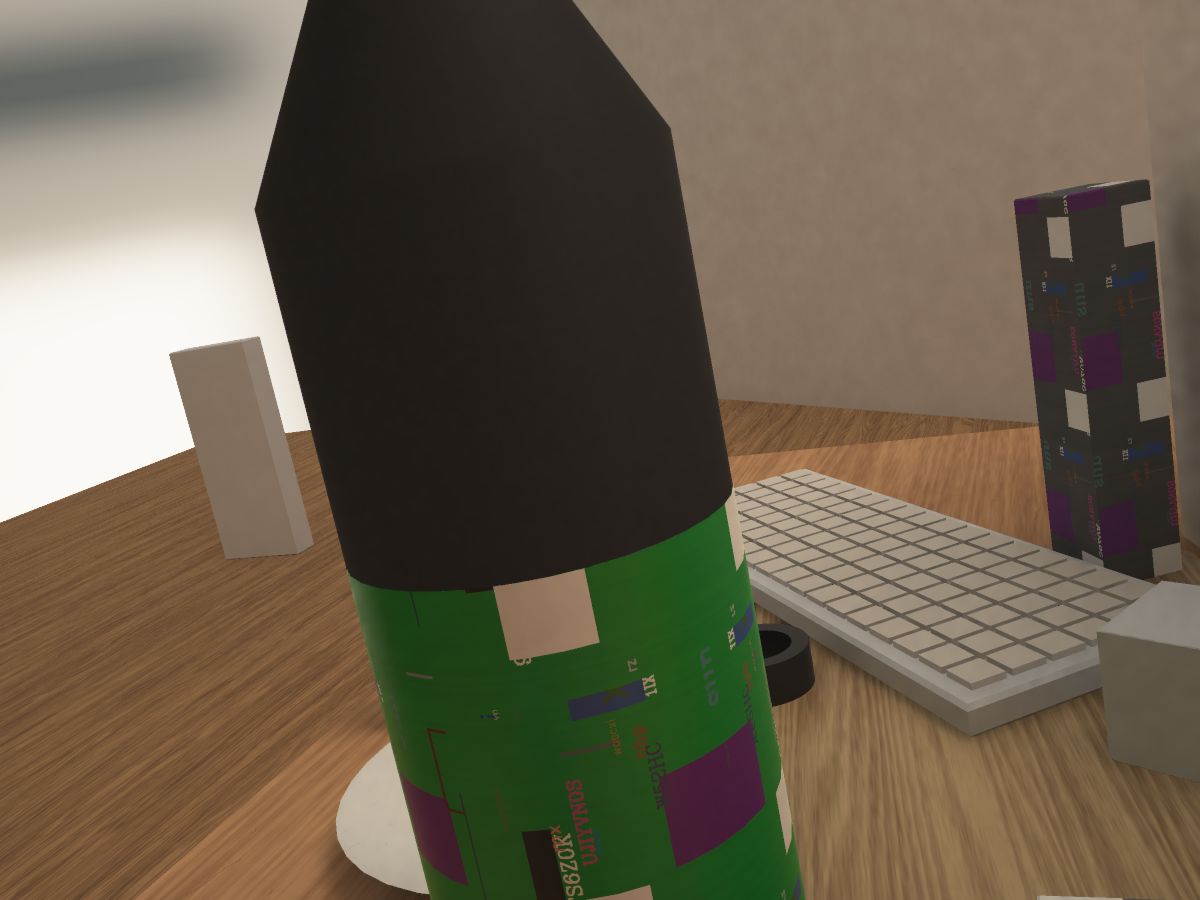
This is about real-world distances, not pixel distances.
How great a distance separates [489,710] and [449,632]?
0.057 ft

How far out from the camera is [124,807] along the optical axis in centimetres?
198.2

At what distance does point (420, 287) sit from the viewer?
0.196 m

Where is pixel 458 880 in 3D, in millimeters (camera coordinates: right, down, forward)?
(-30, 91, 233)

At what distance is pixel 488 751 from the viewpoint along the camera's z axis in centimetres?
21.7

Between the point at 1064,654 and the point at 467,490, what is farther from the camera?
the point at 1064,654

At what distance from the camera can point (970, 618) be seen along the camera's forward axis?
0.482 m

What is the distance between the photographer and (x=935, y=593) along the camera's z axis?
514mm

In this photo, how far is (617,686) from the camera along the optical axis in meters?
0.213

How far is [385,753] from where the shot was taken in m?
0.462

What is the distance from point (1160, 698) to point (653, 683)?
0.233 m

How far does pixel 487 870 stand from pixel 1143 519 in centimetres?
40.7

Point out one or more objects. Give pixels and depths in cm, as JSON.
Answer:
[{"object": "box", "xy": [1100, 375], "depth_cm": 50.1}]

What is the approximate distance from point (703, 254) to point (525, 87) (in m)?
4.358

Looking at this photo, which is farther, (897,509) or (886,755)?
(897,509)

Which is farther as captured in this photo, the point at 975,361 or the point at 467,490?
the point at 975,361

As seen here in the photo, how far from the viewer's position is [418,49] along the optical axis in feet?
0.645

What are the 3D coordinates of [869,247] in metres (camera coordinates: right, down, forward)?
(0.901, -0.677, 3.686)
